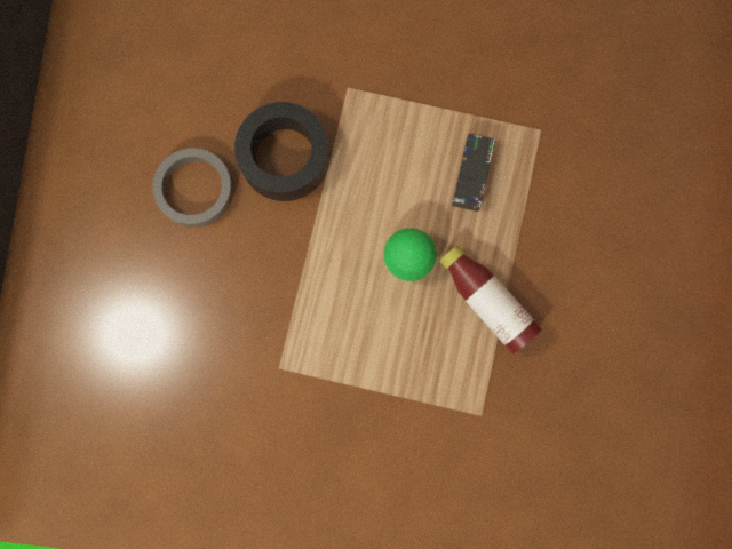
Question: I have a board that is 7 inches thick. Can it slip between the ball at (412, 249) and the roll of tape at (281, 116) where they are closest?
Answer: no

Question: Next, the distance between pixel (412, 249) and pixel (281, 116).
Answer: 9 inches

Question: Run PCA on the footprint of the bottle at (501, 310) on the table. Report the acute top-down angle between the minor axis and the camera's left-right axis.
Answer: 39 degrees

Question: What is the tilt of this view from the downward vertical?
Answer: 8 degrees

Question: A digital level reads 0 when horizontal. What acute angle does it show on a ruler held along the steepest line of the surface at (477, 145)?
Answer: 0 degrees

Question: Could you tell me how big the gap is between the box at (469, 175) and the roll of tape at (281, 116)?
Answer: 7 inches

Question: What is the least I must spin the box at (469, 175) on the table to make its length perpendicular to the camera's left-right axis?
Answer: 15 degrees

